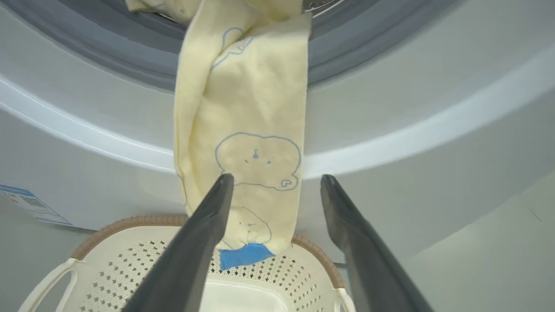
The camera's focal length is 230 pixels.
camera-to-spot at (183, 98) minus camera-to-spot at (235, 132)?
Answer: About -1.1 inches
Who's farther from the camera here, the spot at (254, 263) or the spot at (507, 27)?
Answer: The spot at (254, 263)
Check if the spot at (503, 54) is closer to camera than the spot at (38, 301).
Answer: Yes
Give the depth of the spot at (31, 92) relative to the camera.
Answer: About 6.8 inches
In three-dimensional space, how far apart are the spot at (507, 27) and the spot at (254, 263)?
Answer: About 12.7 inches
